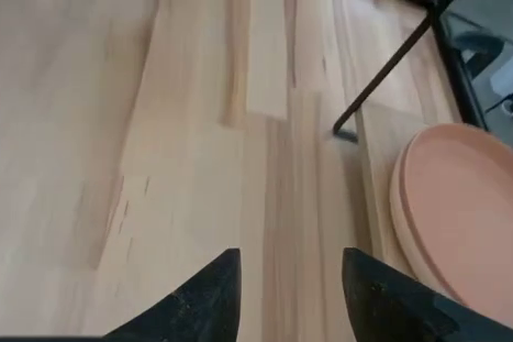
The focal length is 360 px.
the tan plate at (490,230) forward separation from the gripper tips along the tool axis: 7.2 in
